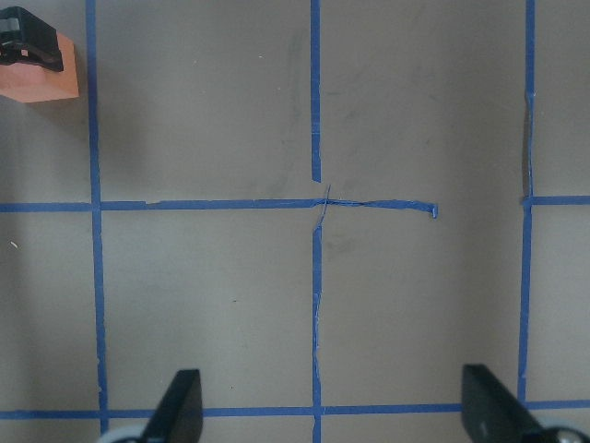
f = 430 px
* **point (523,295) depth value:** 49.0 cm
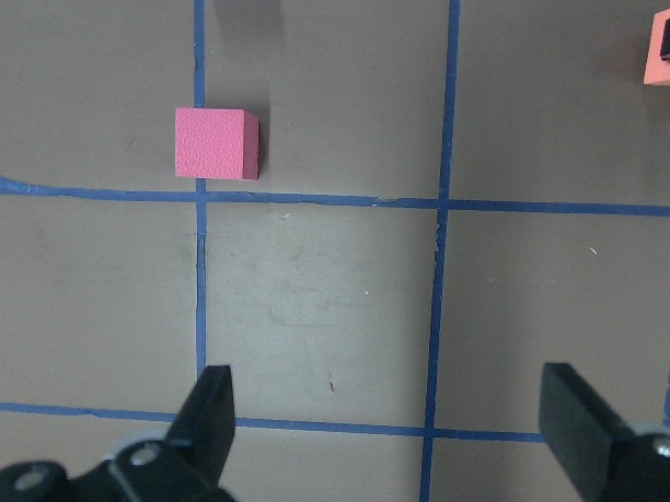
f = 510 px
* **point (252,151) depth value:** 47.7 cm
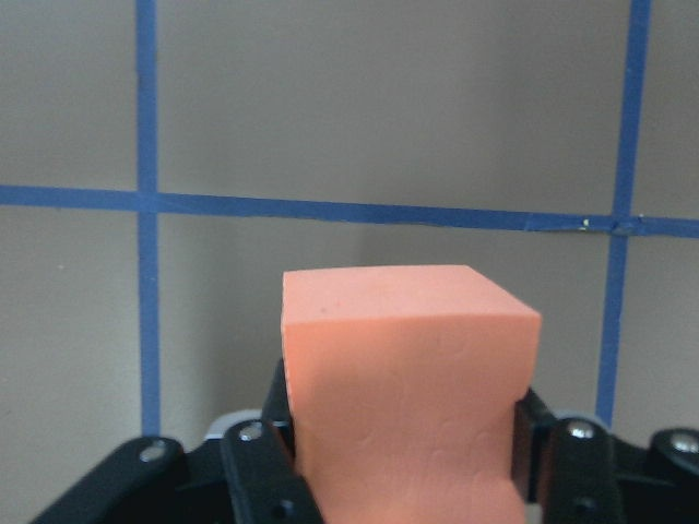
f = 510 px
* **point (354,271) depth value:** 17.2 cm
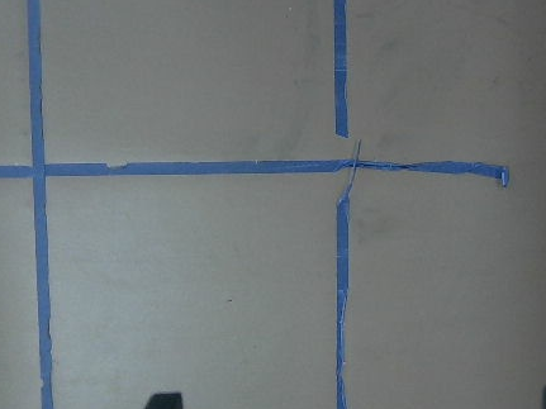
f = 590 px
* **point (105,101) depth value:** 48.2 cm
